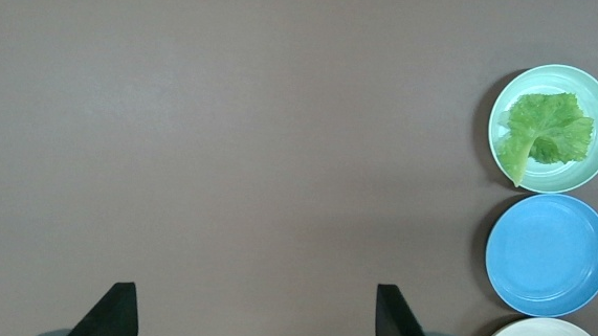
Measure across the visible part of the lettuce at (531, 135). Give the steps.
Real size ≈ 14.3 cm
Endpoints: (497, 149), (583, 115)
Apparent size = √((583 - 497)² + (149 - 115)²) = 92 px
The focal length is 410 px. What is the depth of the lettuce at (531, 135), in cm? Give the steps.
Distance from the camera = focal length · real size / apparent size = 410 · 14.3 / 92 = 63.7 cm
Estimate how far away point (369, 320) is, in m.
0.662
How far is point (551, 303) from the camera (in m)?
0.649
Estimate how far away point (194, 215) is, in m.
0.651
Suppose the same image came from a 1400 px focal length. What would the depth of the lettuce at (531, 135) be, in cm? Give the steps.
Distance from the camera = focal length · real size / apparent size = 1400 · 14.3 / 92 = 217.6 cm
